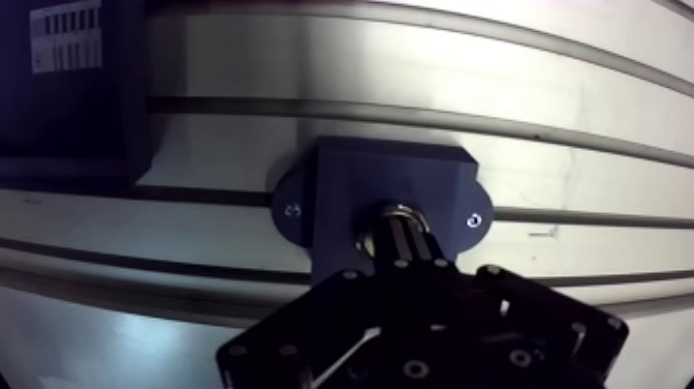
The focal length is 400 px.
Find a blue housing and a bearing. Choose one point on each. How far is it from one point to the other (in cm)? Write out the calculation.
Blue housing: at (346, 176), depth ~ 17.9 cm
Bearing: at (395, 210), depth ~ 17.9 cm
Gap in the image plane ~ 2.7 cm
Depth gap = 17.9 - 17.9 = 0.0 cm
Distance = sqrt(gap in the image plane**2 + depth gap**2) = sqrt(2.7**2 + 0.0**2) = 2.7 cm
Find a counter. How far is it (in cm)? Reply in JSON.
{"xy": [578, 125], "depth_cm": 19.1}
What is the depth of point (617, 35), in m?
0.167
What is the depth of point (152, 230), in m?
0.216
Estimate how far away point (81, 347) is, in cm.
24.5
